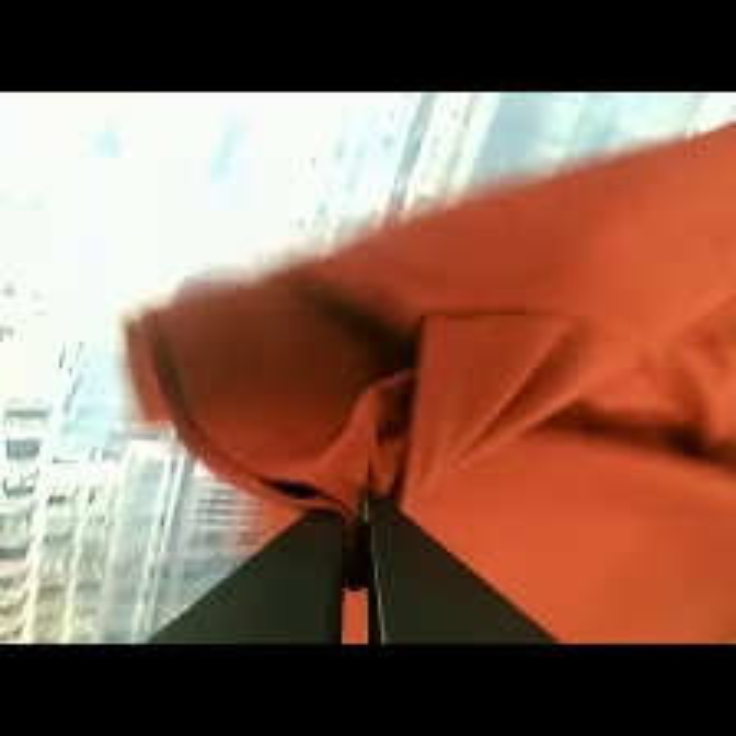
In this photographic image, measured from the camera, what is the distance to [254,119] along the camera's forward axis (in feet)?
0.704

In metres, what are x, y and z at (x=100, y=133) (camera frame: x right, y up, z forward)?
(-0.062, 0.063, 0.200)

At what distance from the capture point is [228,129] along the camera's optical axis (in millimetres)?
213

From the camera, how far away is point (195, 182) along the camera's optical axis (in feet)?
0.706

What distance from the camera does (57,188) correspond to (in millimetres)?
202

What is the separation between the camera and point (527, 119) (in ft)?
0.816

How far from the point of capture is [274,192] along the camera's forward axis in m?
0.225

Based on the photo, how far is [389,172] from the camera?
0.237 meters

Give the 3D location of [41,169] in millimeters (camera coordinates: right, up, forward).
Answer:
(-76, 53, 198)

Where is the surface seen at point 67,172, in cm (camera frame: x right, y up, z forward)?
(-7.0, 5.3, 20.1)

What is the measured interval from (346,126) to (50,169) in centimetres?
8.2

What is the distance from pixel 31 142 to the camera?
0.194m

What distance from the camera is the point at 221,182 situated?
0.218m
